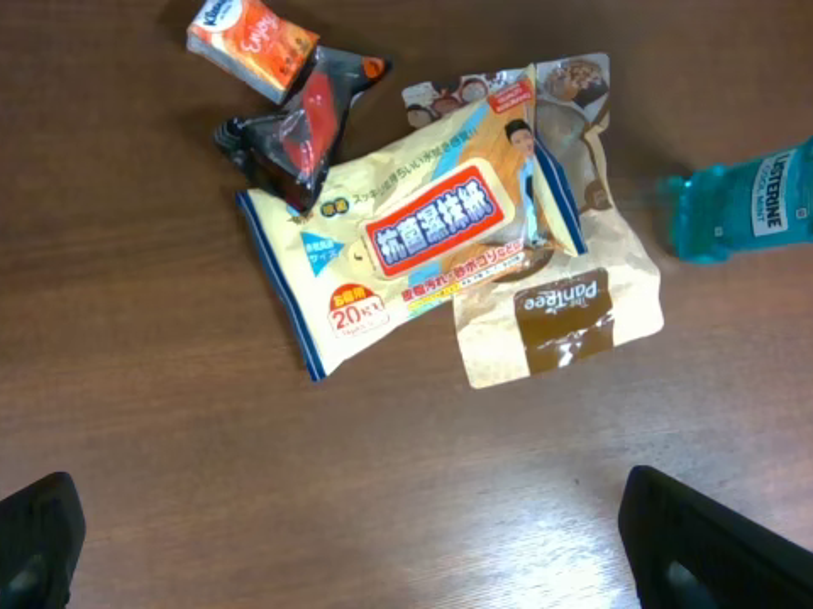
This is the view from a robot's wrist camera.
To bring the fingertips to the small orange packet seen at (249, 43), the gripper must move 6.9 cm to the left, 6.9 cm up and 32.6 cm forward.
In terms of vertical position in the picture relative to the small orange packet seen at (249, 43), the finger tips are further down.
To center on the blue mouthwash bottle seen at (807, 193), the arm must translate right.
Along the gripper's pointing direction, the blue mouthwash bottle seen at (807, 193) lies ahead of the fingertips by 27.8 cm.
